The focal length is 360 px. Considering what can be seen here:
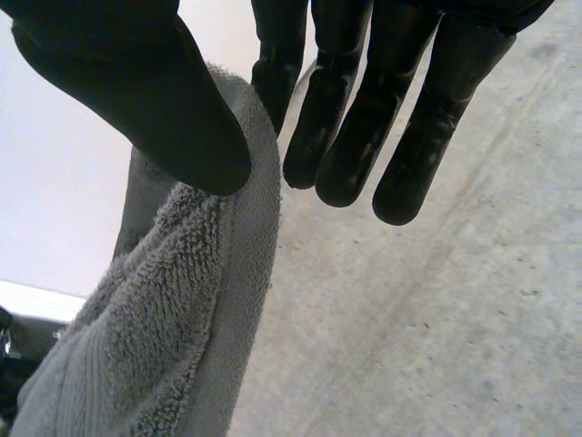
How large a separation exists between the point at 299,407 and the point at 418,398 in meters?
0.23

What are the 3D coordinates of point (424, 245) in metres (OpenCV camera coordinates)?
(0.272, 0.060, 0.714)

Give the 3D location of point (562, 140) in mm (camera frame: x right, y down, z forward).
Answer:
(526, -143, 679)

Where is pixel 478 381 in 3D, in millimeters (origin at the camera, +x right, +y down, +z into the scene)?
(315, 273, 586)

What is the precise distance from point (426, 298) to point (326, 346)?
219mm

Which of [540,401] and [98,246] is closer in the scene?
[540,401]

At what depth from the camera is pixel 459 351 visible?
2.013ft

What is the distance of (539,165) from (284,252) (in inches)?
21.75

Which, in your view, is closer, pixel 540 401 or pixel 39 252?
pixel 540 401

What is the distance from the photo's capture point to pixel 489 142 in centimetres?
74.1

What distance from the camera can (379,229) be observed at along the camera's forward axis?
0.77 m

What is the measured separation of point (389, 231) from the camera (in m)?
0.76

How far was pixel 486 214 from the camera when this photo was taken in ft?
2.25

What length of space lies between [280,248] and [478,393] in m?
0.48

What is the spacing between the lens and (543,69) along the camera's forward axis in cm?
75.4

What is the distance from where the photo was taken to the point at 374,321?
699 mm

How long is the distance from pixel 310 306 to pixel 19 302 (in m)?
0.60

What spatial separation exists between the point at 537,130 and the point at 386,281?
426 mm

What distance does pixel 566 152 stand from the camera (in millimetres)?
666

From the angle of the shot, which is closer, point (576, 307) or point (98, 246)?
point (576, 307)

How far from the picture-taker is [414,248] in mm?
720
